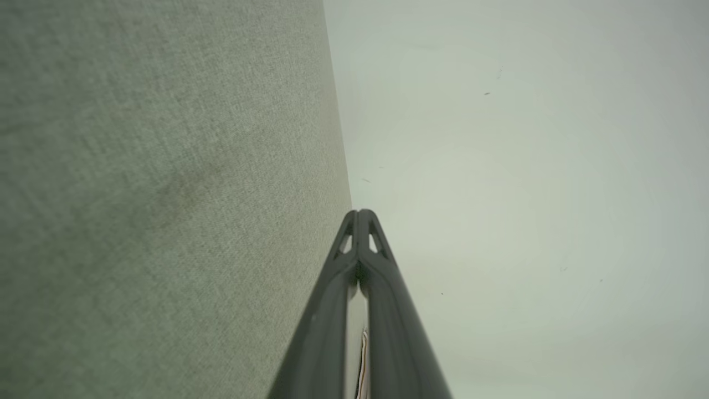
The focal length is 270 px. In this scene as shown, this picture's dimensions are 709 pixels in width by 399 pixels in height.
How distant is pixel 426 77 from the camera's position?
419 millimetres
